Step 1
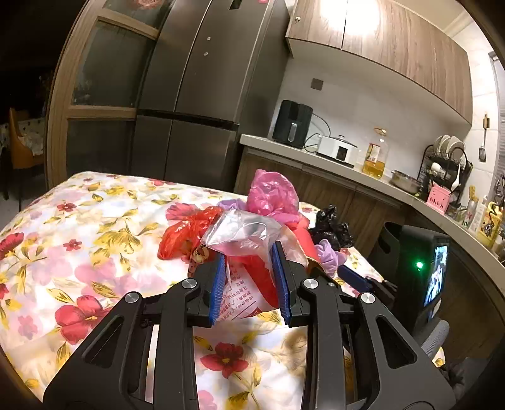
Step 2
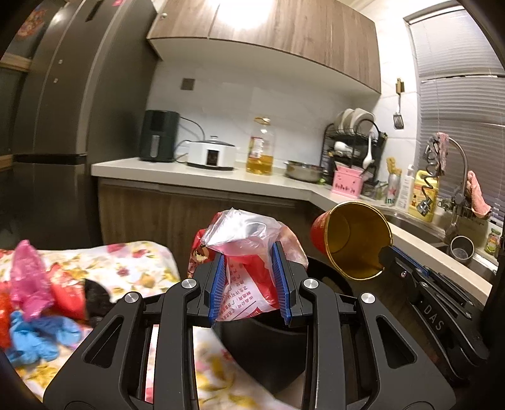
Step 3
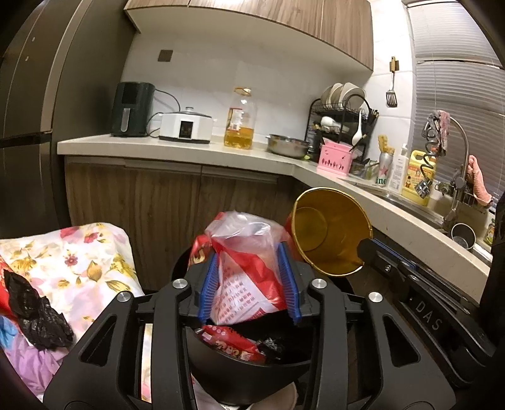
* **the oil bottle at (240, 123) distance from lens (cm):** 94.1
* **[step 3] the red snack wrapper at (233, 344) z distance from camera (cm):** 28.2
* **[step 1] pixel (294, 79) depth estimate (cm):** 126.8
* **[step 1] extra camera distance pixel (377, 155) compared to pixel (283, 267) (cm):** 94.8
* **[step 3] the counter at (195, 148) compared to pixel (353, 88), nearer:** counter at (195, 148)
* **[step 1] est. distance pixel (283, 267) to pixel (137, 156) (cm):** 126.1
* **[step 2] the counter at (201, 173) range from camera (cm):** 77.3
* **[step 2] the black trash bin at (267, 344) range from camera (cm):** 19.5
